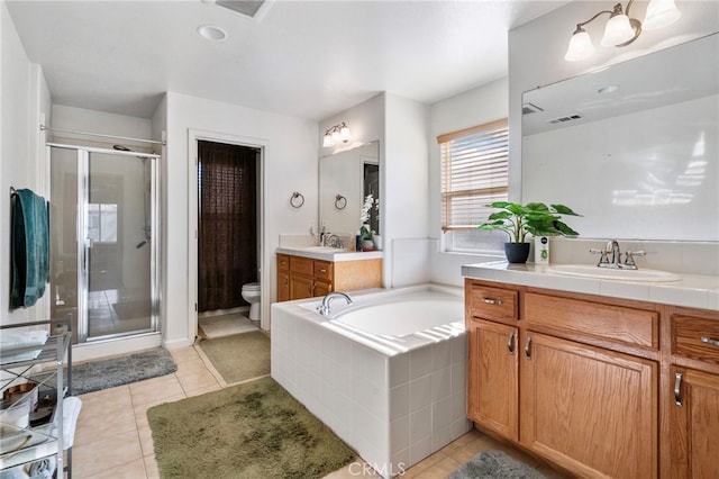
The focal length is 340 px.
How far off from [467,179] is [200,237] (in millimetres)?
3242

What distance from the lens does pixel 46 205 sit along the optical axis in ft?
8.73

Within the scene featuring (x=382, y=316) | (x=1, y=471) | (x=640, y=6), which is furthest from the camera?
(x=382, y=316)

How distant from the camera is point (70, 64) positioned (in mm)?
2533

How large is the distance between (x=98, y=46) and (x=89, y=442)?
241cm

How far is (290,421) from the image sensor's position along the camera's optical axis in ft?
6.42

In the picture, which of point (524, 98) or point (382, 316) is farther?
point (382, 316)

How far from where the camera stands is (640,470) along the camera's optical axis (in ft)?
4.09

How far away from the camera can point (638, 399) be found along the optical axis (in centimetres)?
126

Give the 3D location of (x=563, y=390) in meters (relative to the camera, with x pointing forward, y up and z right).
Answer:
(1.46, -0.64, 0.86)

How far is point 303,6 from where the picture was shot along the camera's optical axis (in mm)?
1874

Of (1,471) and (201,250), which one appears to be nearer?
(1,471)

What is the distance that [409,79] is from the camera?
2805mm

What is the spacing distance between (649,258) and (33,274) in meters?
3.27

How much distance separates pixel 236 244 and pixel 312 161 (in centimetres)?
157

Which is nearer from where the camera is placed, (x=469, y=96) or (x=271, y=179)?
(x=469, y=96)

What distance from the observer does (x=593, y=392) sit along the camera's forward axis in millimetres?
1368

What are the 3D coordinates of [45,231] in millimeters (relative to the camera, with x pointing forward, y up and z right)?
(2322, 57, -2115)

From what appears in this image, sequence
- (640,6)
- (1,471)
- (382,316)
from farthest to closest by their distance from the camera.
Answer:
(382,316), (640,6), (1,471)

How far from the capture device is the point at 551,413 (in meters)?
1.50

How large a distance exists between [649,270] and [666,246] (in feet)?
0.44

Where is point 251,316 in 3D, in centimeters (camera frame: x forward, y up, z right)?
(418, -93, -131)

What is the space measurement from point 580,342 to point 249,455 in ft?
5.21
